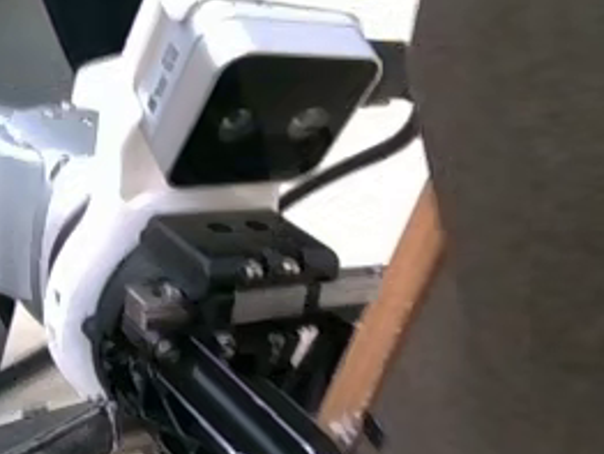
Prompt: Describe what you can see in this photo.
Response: A white robot arm fills the left side, with a boxy white device with a dark glossy front mounted on it and black mechanical parts with metal screws below. A large plain brownish-grey surface covers the right side, with an orange-brown strip slanting along its edge. Behind them is a bright, pale background with a black cable running across it.

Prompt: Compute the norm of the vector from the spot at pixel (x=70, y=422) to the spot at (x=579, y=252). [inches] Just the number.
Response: 2.3

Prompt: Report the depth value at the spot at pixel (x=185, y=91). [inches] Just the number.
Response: 7.2

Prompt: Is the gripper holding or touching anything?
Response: I can't tell for sure, because the gripper's fingertips aren't clearly in view.

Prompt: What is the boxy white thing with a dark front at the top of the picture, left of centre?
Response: It looks like a camera or sensor.

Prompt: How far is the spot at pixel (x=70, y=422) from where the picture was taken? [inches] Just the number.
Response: 3.6

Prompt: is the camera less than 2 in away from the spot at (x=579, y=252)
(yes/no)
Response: no

